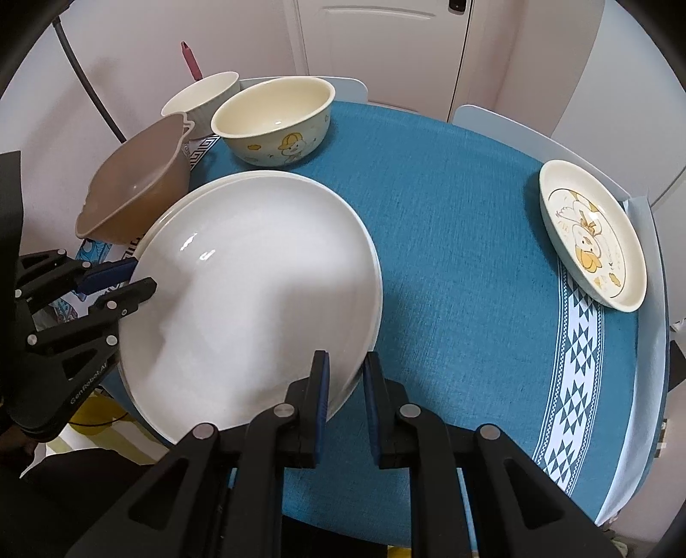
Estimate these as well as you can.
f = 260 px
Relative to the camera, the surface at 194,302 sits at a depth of 166 mm.
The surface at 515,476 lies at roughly 48 mm from the camera.
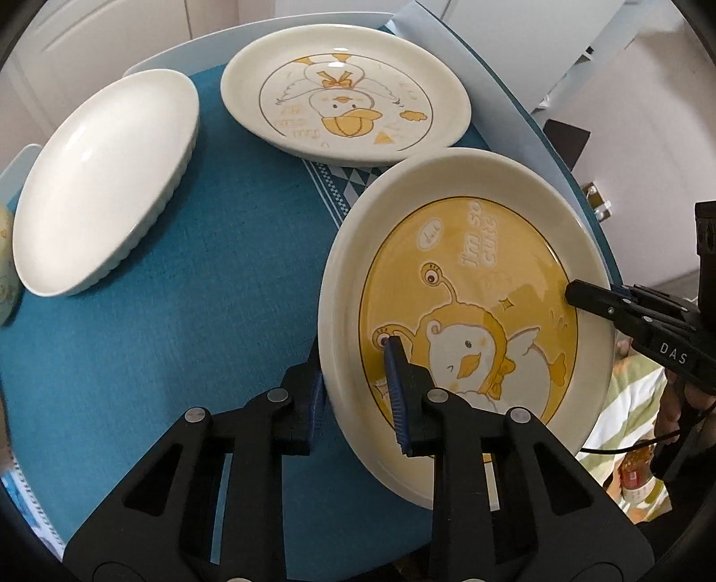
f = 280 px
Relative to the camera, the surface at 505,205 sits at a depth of 145 mm.
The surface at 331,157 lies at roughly 131 mm from the camera.
